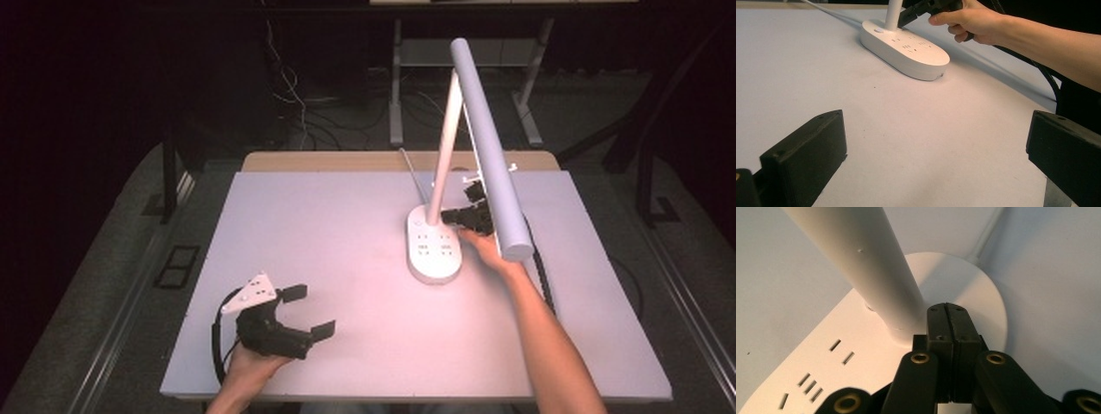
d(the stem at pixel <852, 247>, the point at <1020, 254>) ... 13.8 centimetres
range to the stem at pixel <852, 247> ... 6.1 centimetres
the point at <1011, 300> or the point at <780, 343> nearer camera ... The point at <1011, 300>
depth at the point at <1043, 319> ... 13.7 centimetres
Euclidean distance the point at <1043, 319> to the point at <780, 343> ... 19.2 centimetres
